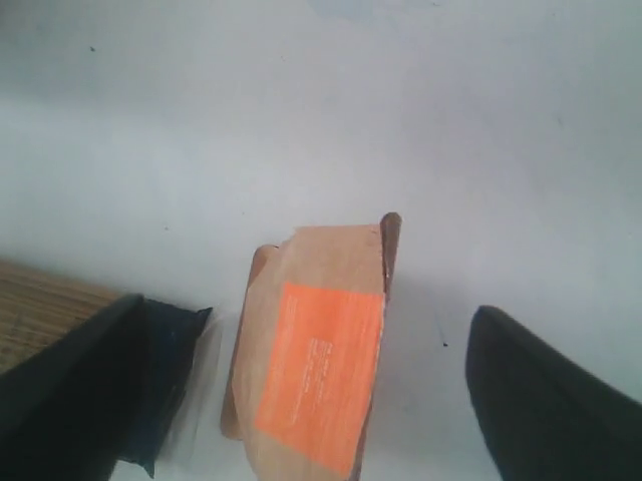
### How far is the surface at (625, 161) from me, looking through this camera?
roughly 40.7 cm

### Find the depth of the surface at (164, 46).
roughly 36.7 cm

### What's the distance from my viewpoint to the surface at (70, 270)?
roughly 31.9 cm

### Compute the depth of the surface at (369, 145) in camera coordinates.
roughly 37.4 cm

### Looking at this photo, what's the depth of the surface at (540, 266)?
roughly 37.2 cm

